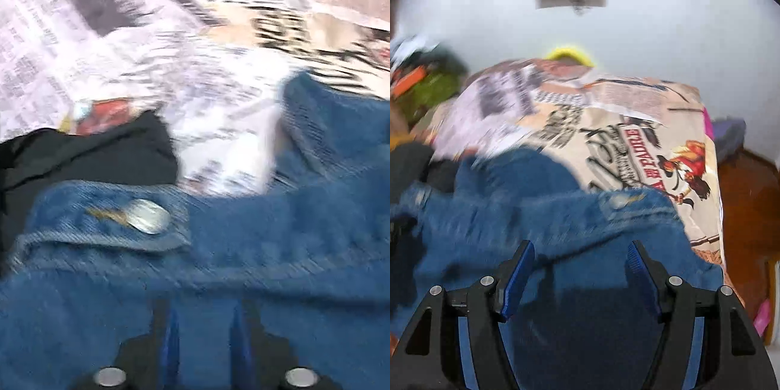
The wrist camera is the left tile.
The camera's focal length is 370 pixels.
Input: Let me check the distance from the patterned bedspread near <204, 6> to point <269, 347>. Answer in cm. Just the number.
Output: 40.3
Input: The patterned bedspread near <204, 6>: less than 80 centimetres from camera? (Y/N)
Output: Y
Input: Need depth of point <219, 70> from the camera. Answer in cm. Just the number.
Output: 26.2
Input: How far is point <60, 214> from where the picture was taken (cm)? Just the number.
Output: 14.4
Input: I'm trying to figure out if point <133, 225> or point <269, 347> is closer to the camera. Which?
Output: point <269, 347>
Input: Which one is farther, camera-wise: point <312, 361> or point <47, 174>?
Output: point <47, 174>
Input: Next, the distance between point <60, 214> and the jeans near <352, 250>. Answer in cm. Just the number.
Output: 11.8
